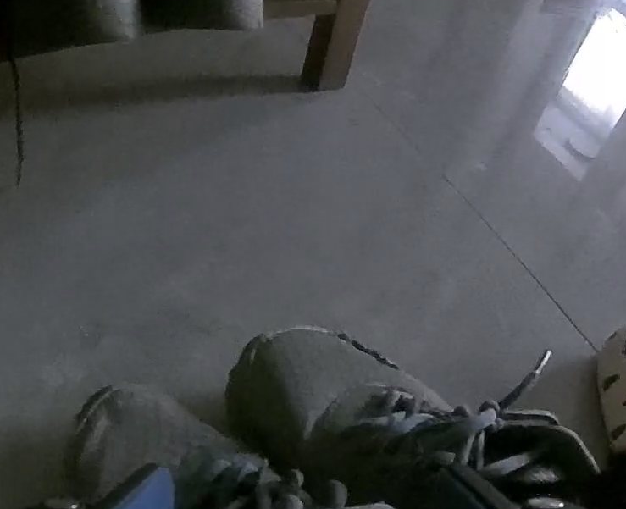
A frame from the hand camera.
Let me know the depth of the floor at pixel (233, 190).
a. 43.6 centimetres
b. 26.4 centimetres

a

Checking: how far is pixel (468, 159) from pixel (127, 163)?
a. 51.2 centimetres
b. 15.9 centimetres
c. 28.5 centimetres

c

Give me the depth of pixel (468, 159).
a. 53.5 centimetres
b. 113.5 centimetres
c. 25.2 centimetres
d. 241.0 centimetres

a

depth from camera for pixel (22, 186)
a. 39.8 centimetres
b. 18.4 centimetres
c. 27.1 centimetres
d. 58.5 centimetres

a

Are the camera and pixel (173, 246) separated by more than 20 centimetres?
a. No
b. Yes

b

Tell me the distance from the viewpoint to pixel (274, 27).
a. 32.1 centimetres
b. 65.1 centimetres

b

